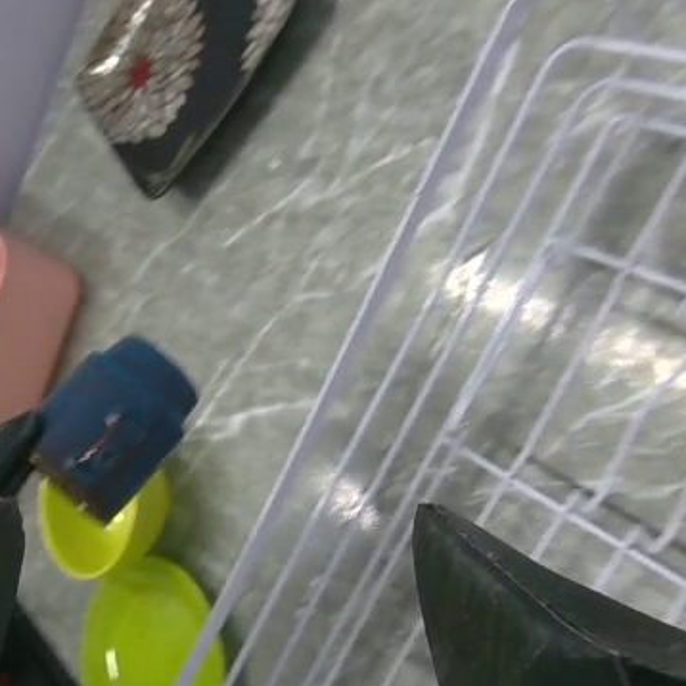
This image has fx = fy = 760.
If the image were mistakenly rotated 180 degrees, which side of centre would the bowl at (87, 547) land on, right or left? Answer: Right.
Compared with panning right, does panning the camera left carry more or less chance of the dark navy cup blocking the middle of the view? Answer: More.
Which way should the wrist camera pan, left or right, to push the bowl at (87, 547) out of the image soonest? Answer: Right.
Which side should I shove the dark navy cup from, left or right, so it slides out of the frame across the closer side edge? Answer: Right.
